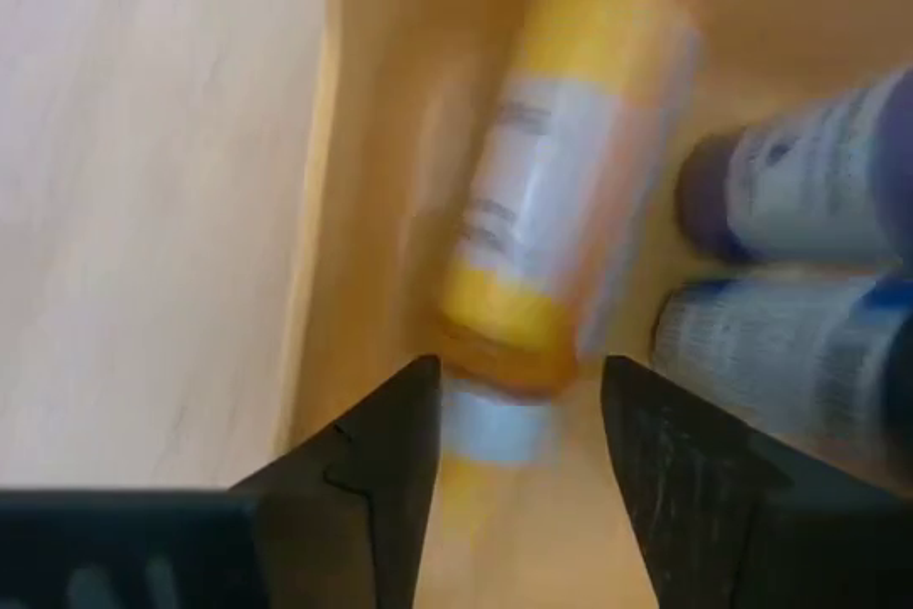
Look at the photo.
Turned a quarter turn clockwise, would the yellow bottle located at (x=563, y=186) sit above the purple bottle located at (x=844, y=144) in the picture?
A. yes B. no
A.
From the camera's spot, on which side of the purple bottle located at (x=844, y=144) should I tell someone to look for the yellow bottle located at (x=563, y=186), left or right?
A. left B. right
A.
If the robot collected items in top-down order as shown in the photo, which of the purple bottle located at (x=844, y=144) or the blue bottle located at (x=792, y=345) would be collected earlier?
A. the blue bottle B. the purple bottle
B.
